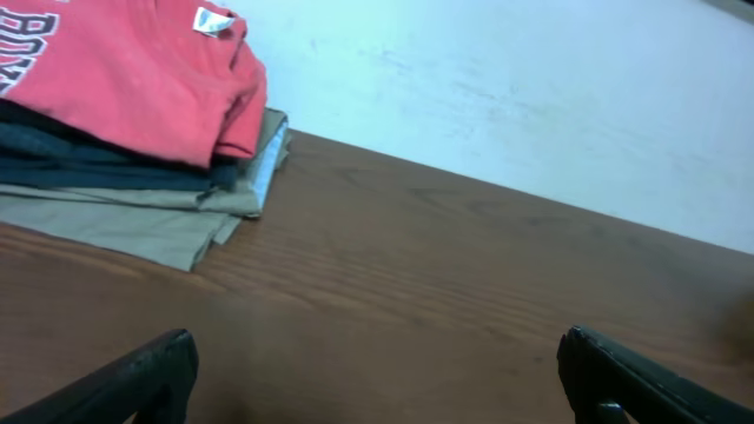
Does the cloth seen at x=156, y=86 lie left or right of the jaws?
Left for the cloth seen at x=156, y=86.

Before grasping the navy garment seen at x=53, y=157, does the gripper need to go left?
yes

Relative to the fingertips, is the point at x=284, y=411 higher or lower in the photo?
In the photo, the point at x=284, y=411 appears lower than the fingertips.

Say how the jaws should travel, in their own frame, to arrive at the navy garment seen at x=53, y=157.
It's 26.8 cm left, 2.4 cm down and 22.8 cm forward.

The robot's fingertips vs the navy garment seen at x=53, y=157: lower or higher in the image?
The robot's fingertips are lower in the image.

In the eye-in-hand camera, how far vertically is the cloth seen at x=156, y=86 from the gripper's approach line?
About 2.8 cm up.

